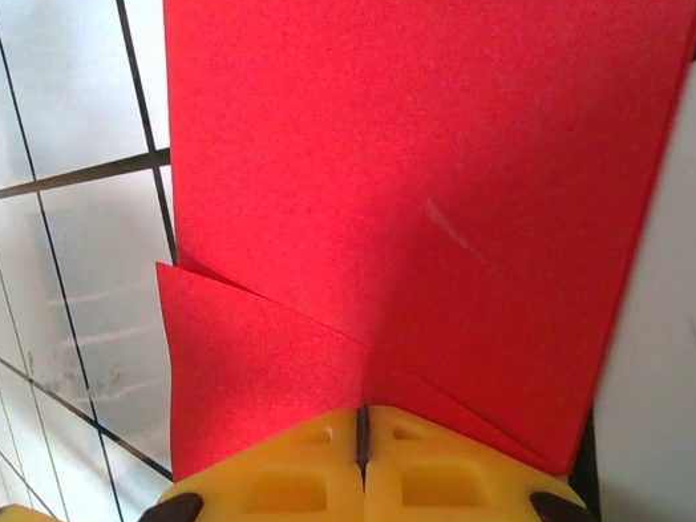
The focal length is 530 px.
In camera coordinates, the surface at column 473, row 379 has a depth of 0.077 metres.
Seen from the camera, the surface at column 498, row 132 lies at a depth of 0.065 metres.
As far as I can tell, the surface at column 202, row 250 is 0.121 metres from the camera.
Measured from the camera, the surface at column 178, row 282 is 0.131 metres away.
The camera sees the surface at column 635, row 460 at a depth of 0.064 metres.
